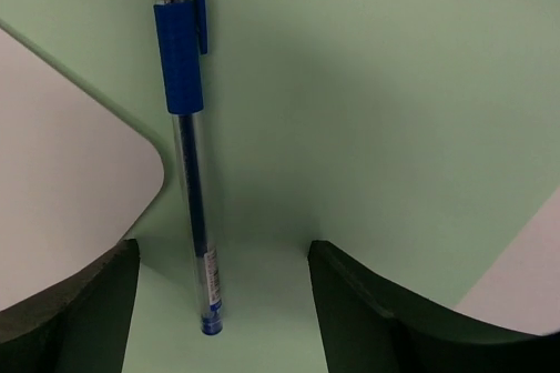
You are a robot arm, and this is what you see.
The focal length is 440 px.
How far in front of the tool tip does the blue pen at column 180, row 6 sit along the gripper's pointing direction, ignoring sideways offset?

~2.7 cm.

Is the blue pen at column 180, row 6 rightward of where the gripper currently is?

No.

